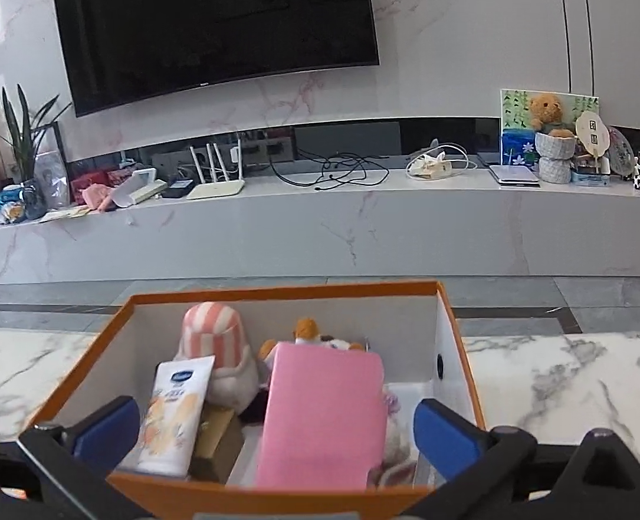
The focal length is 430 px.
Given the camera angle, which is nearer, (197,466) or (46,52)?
(197,466)

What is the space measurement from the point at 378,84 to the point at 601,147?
815 millimetres

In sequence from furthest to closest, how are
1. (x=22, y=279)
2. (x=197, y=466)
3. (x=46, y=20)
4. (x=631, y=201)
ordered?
(x=22, y=279)
(x=46, y=20)
(x=631, y=201)
(x=197, y=466)

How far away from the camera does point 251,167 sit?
1633 mm

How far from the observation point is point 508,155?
1448mm

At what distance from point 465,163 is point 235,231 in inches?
32.93

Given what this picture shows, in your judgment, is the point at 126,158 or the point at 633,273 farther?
the point at 126,158

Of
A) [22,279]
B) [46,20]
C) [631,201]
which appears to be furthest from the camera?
[22,279]

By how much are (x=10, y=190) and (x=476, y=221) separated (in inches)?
76.96

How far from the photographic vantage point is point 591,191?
123.4 centimetres

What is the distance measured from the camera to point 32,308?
61.50 inches

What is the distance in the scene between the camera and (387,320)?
0.38 metres

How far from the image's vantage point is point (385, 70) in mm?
1418

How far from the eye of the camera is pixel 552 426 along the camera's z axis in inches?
13.47

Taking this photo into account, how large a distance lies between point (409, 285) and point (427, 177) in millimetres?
1119

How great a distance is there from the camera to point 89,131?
1667 millimetres

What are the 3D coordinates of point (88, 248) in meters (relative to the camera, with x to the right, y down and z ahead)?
(-0.929, -0.061, 1.623)

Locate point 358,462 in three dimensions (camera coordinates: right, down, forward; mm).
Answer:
(24, 115, 235)

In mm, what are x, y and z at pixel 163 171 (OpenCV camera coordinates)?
(-622, -368, 1696)

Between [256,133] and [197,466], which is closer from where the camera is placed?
[197,466]

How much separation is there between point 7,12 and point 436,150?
2029mm

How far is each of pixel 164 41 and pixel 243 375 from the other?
144.0 cm

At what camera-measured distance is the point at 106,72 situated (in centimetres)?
146.4
